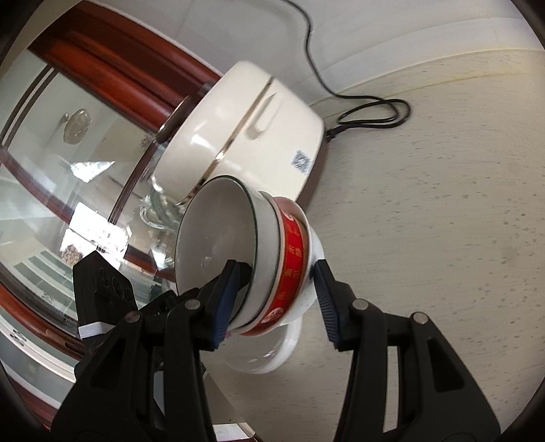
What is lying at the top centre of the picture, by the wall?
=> A black cable
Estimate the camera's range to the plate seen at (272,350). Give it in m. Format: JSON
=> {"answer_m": 0.196}
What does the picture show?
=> A black gripper is at a stack of bowls on a speckled beige counter, beside a white appliance with a black cord and a glass-fronted cabinet with reddish-brown wood.
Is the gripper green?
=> No, the gripper is black.
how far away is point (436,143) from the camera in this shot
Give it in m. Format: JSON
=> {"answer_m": 0.186}
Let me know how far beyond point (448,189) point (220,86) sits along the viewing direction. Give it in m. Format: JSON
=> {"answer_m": 0.051}
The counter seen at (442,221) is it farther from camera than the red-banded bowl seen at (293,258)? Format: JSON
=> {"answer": true}
